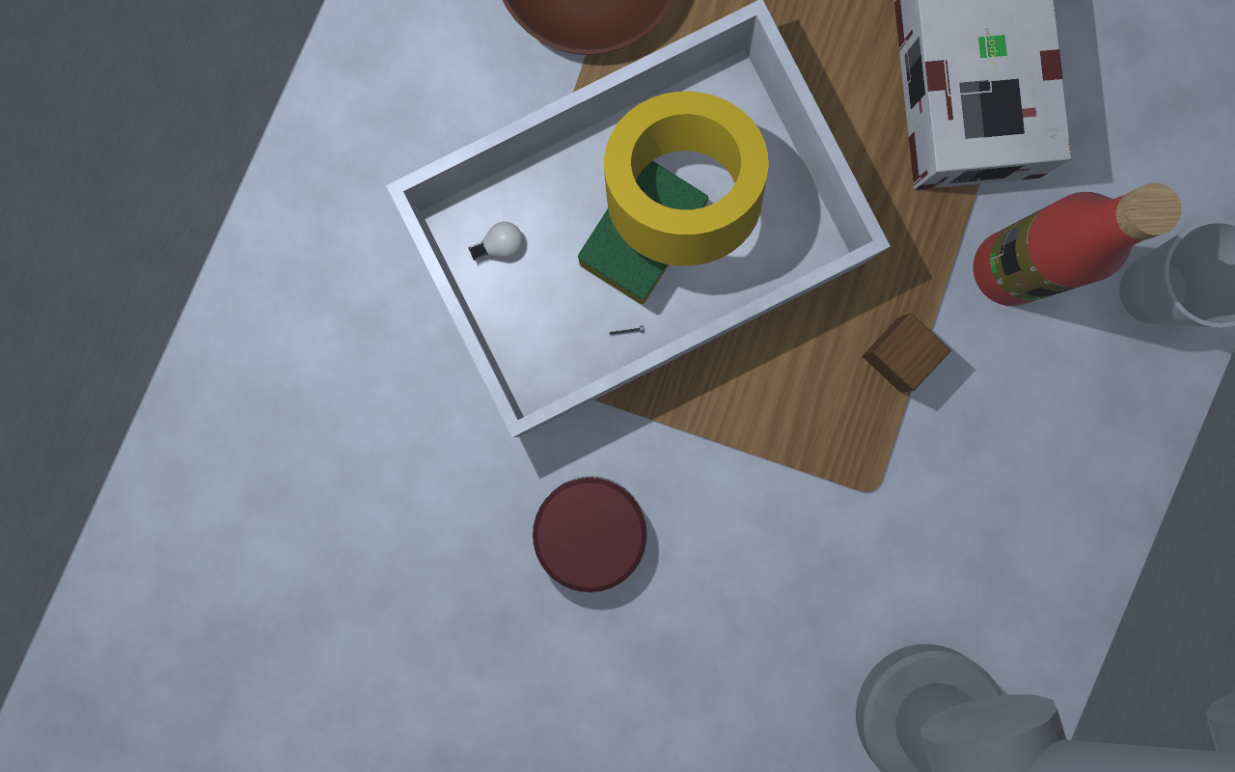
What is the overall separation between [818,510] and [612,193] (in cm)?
29.5

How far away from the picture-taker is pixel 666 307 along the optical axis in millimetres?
859

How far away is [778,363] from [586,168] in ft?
0.70

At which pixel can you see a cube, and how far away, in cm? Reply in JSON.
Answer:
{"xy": [906, 353], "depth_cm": 82.0}

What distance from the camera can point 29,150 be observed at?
1.58m

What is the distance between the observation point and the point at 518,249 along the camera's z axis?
84.4 centimetres

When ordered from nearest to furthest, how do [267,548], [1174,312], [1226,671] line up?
[1174,312] → [267,548] → [1226,671]

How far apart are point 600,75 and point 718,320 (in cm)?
22.9

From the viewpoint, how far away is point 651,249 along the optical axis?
780 mm

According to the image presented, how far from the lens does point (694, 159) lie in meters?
0.86

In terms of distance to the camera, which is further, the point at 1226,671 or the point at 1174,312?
the point at 1226,671

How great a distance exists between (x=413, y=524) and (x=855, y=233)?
401mm

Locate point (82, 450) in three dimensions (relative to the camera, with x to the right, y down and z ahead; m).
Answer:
(-0.752, 0.090, 1.563)

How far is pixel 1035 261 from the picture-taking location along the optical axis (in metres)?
0.75

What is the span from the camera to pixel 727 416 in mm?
859

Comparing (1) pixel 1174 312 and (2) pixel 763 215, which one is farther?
(2) pixel 763 215

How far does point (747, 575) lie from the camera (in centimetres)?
85.7

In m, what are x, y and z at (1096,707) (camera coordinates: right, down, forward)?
(0.669, 0.449, 1.553)

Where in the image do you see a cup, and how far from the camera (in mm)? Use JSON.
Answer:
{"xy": [1190, 279], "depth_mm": 856}
